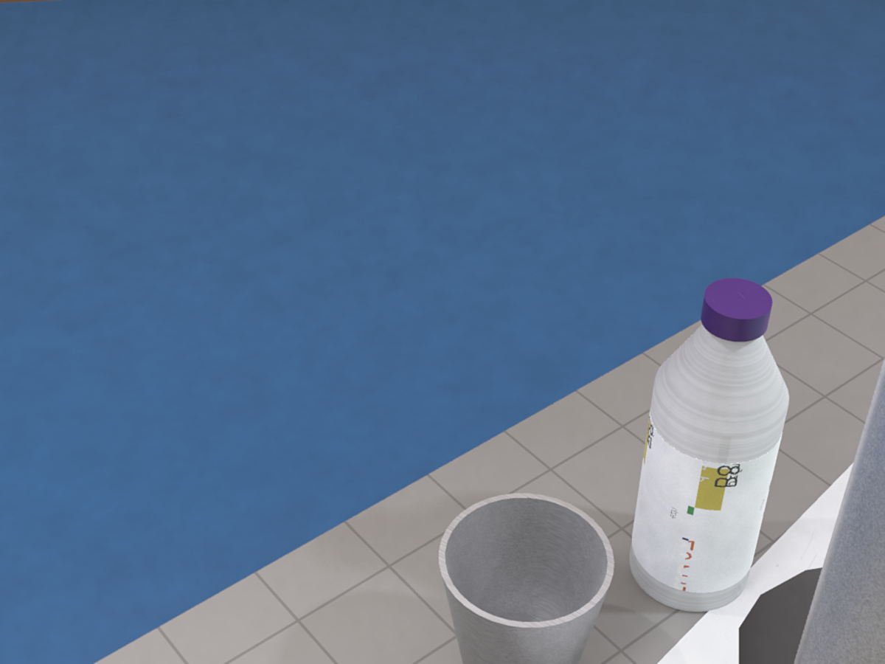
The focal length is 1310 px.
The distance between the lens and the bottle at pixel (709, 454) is 0.61 m.
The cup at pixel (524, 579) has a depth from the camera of 0.66 m.
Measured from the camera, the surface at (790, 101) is 2.34 m away.
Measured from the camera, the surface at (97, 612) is 1.45 m away.
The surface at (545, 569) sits 0.65 m from the camera.
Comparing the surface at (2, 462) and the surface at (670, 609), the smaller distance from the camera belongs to the surface at (670, 609).
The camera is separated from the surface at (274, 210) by 2.07 m.
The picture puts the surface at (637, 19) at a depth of 2.59 m.
